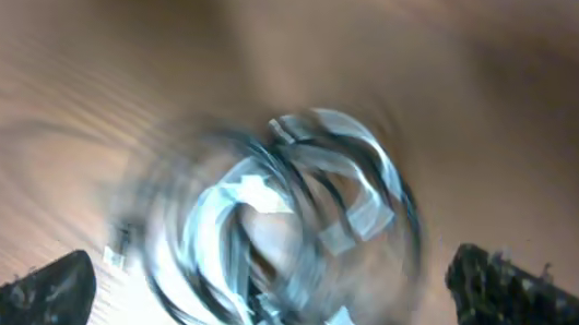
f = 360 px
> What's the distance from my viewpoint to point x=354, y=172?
253 mm
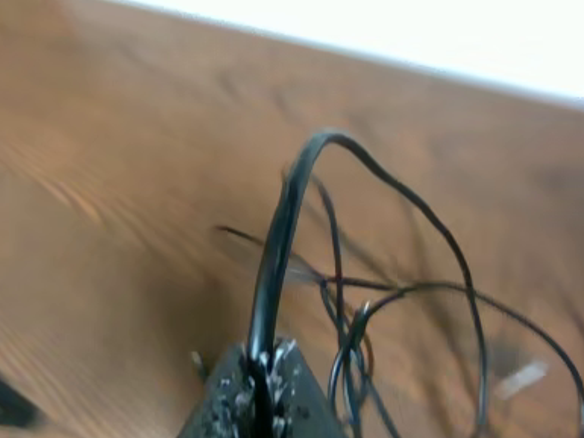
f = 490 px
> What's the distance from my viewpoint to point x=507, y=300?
438 mm
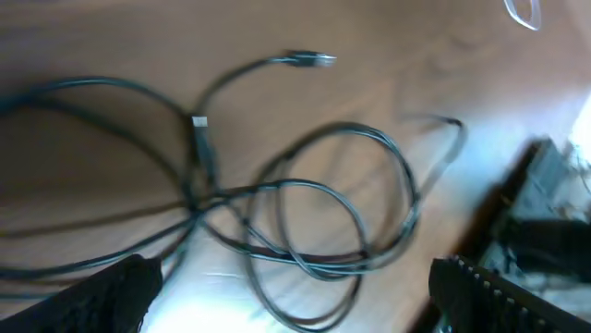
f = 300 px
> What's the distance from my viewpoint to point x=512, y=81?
461 mm
